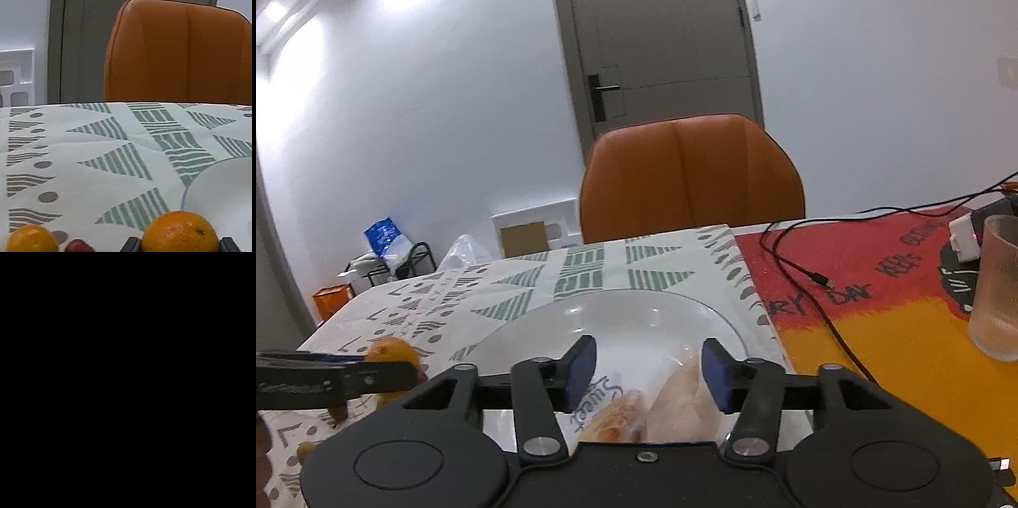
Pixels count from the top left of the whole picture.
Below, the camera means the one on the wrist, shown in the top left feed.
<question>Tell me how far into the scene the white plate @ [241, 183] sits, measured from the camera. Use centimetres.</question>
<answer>Estimated at 29.2 centimetres.</answer>
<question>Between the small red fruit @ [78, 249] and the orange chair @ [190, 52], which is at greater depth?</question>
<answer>the orange chair</answer>
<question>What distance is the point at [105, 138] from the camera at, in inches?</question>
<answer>Close to 15.6 inches.</answer>
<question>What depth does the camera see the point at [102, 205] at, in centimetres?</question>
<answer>Somewhere near 27.8 centimetres.</answer>
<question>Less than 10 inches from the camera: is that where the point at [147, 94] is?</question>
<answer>Nope.</answer>
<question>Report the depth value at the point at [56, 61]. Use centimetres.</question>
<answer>Close to 165.1 centimetres.</answer>
